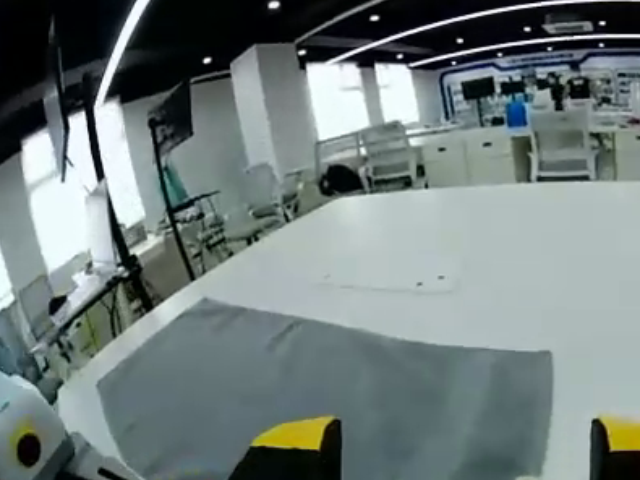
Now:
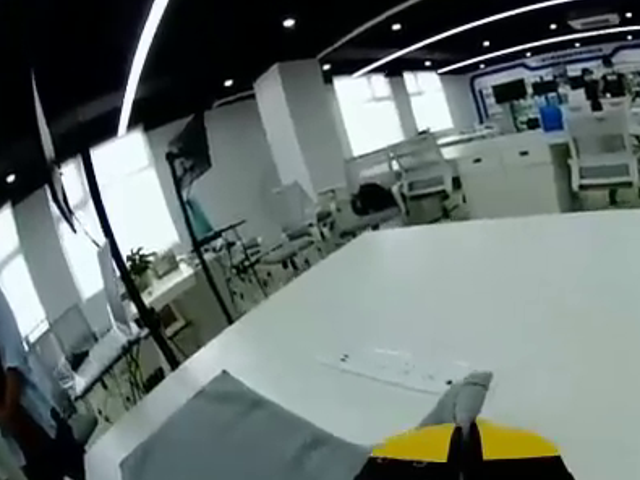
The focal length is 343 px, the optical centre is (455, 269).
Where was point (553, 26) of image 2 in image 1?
[527, 29]
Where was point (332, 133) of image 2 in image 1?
[303, 117]
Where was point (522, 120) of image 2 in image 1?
[487, 118]
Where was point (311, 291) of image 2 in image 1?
[296, 235]
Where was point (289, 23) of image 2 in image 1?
[273, 5]
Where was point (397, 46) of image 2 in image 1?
[373, 37]
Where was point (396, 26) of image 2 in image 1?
[374, 18]
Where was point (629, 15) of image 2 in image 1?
[602, 23]
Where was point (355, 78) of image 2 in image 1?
[328, 66]
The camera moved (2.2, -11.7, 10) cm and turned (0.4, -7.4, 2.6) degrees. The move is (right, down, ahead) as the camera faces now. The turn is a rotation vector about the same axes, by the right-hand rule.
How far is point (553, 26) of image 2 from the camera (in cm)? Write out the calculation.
In image 1: (527, 29)
Lens distortion: too large to triangulate
Depth by eye ≈ 510.8 cm
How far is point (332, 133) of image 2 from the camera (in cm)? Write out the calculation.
In image 1: (303, 117)
Lens distortion: too large to triangulate
Depth by eye ≈ 429.9 cm
